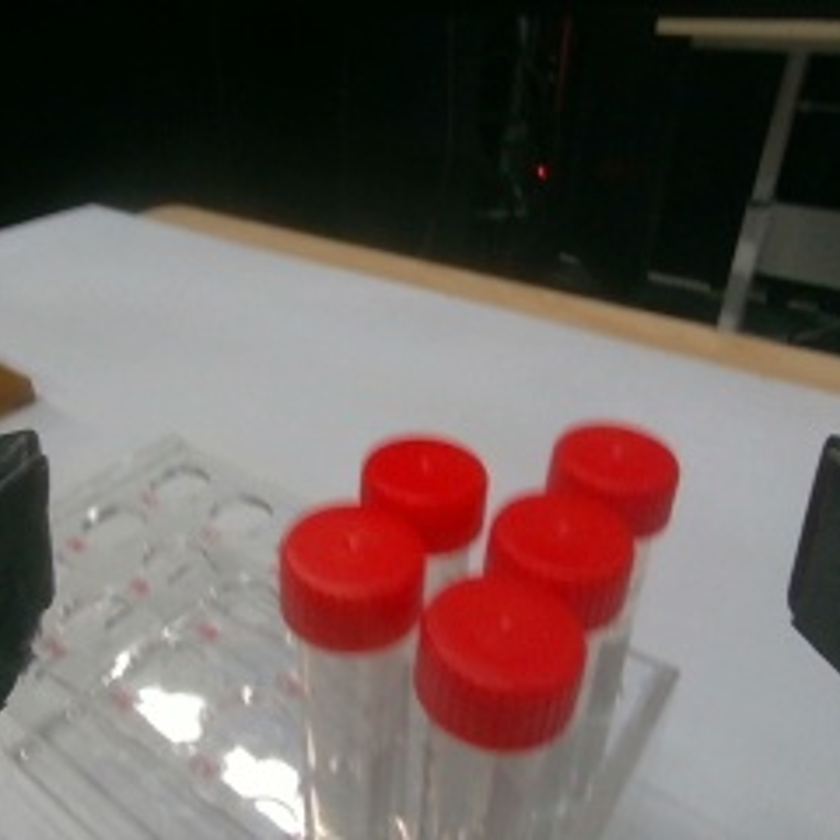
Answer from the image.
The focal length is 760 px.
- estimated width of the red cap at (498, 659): 1.9 cm
